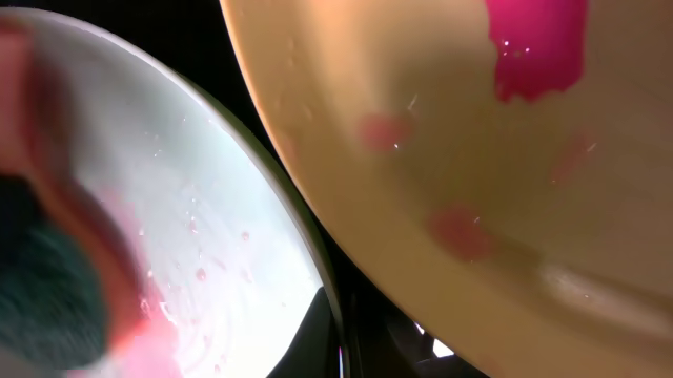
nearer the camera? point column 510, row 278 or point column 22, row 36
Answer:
point column 510, row 278
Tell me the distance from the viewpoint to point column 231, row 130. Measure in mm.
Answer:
around 98 mm
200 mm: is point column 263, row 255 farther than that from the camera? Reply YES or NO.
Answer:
NO
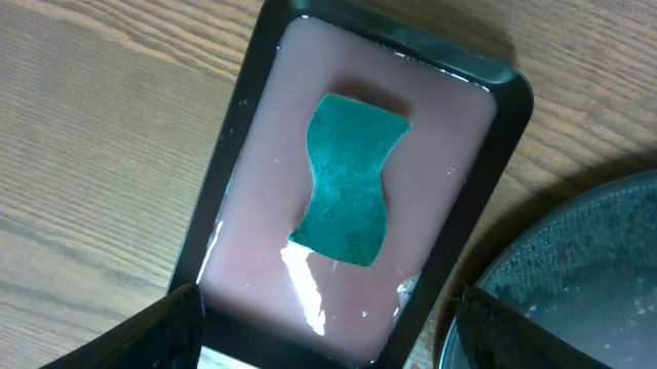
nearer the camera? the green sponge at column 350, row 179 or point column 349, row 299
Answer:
the green sponge at column 350, row 179
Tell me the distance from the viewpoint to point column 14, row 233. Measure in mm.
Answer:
around 298 mm
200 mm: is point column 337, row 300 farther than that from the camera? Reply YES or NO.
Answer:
YES
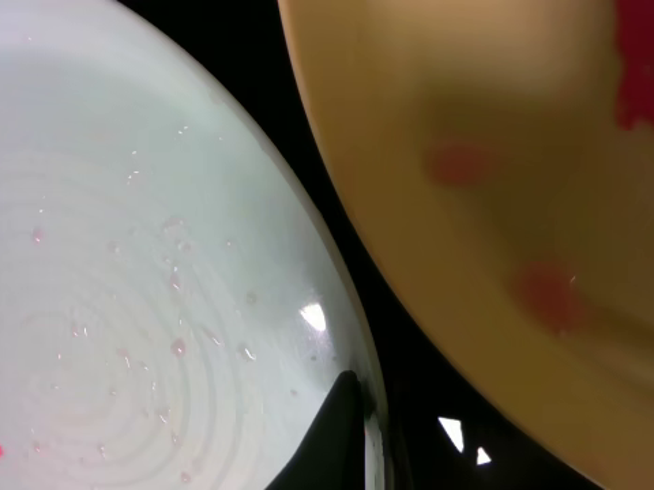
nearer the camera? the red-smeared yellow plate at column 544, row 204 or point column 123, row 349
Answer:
the red-smeared yellow plate at column 544, row 204
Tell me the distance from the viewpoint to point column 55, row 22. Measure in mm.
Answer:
around 98 mm
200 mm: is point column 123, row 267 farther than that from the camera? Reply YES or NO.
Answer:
NO
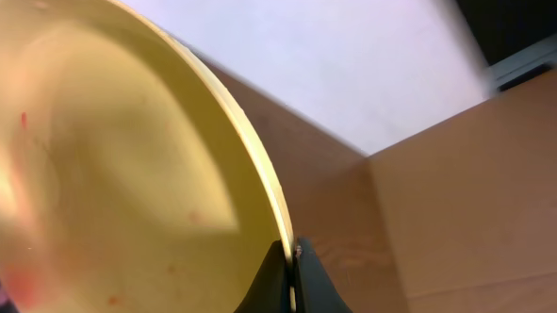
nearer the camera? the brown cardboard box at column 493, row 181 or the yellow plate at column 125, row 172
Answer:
the yellow plate
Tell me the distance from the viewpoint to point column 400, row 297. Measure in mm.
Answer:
around 753 mm
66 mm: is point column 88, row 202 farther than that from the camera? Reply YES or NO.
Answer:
YES
